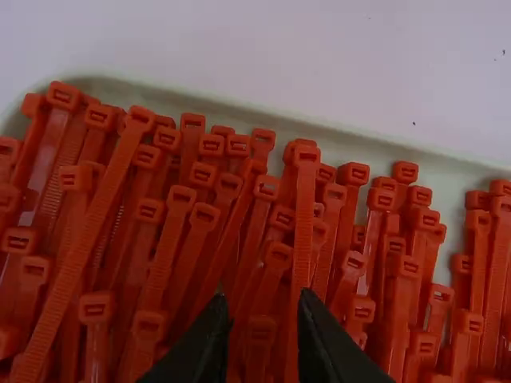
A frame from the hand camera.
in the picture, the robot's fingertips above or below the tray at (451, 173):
below
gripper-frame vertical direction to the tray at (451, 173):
up
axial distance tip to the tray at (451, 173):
5.5 cm
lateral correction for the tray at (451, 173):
right
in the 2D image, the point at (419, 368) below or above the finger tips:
below
